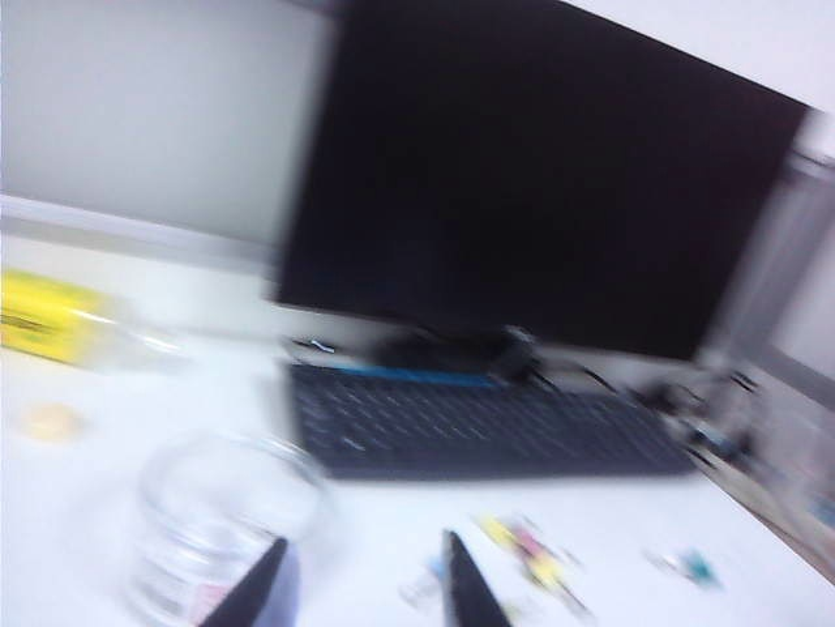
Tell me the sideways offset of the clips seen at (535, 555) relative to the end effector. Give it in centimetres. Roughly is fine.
right: 9
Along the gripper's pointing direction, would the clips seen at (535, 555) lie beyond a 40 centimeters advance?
No.
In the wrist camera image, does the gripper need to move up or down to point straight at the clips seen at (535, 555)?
down
